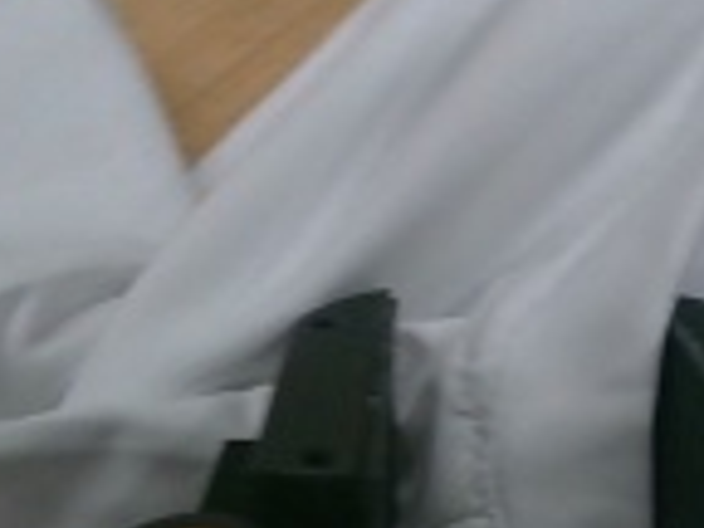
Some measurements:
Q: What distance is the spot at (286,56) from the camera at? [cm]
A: 15.0 cm
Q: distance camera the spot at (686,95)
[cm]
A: 12.0 cm
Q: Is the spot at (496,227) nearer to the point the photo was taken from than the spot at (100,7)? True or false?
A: true
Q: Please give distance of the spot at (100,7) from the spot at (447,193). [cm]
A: 6.9 cm
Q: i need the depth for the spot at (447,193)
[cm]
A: 11.0 cm
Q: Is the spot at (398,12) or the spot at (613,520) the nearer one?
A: the spot at (613,520)
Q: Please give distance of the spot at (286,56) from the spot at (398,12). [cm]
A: 3.0 cm
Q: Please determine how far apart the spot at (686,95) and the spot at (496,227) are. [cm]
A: 2.9 cm
